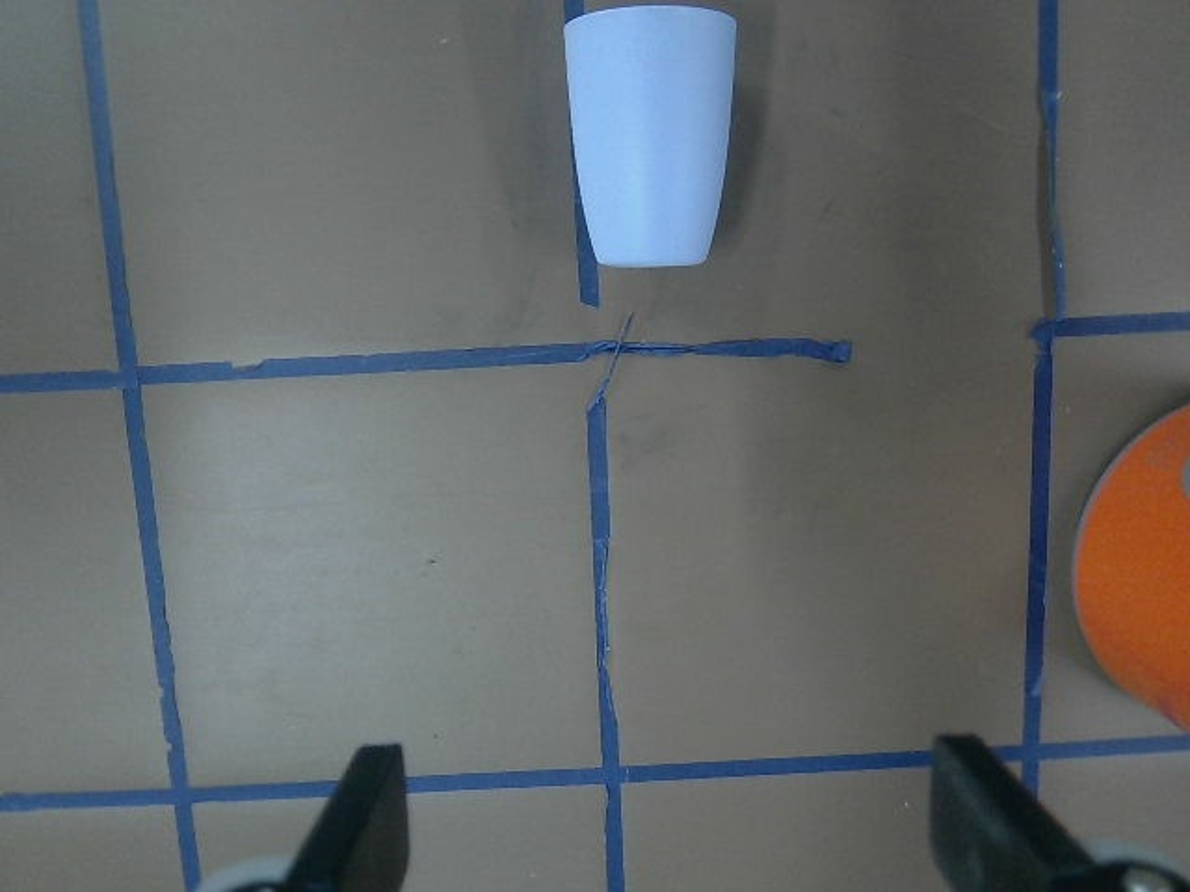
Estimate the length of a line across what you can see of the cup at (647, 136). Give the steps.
Real span: about 7.0 cm
Edge pixels: (574, 140), (727, 133)
Apparent span = sqrt((727 - 574)^2 + (140 - 133)^2) = 153 px
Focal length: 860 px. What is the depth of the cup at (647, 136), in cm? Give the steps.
Depth = focal length * real span / apparent span = 860 * 7.0 / 153 = 39.3 cm
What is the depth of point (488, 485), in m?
0.464
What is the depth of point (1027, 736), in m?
0.487
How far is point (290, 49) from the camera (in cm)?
43.0
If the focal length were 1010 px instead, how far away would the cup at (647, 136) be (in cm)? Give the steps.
Depth = focal length * real span / apparent span = 1010 * 7.0 / 153 = 46.2 cm
